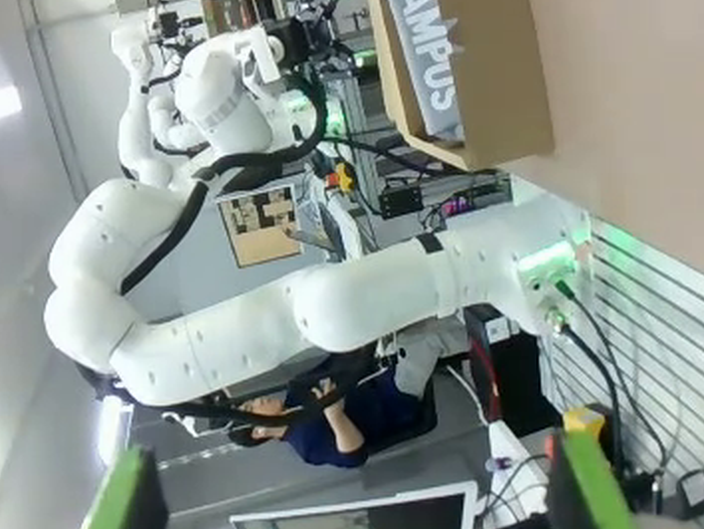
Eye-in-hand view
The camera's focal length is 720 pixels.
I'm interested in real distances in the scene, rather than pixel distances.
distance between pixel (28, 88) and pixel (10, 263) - 172 centimeters.
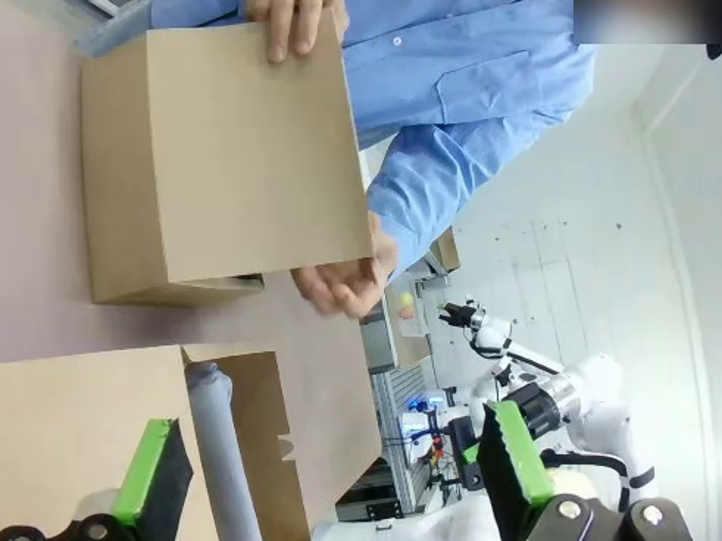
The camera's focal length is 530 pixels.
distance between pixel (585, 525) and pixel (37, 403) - 30 centimeters.
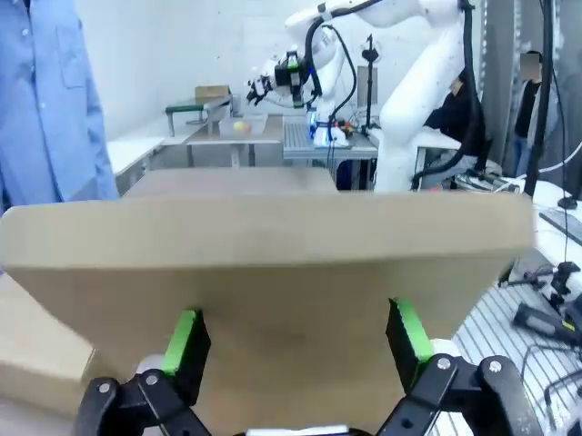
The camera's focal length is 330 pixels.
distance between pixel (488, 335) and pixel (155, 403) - 68 centimeters.
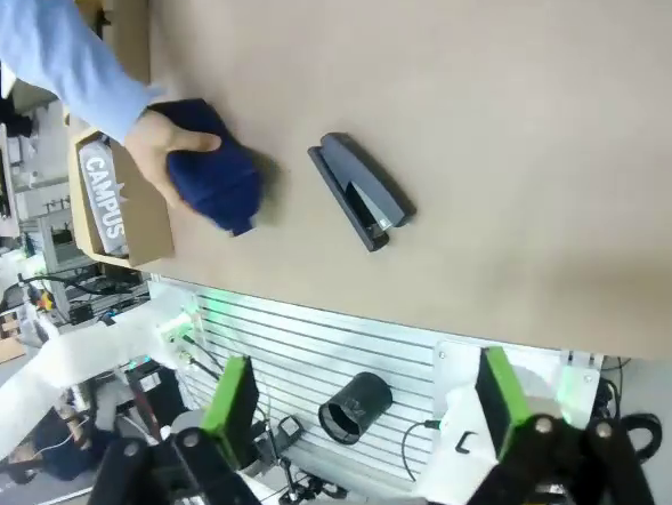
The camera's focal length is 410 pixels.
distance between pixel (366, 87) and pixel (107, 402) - 262 centimeters.
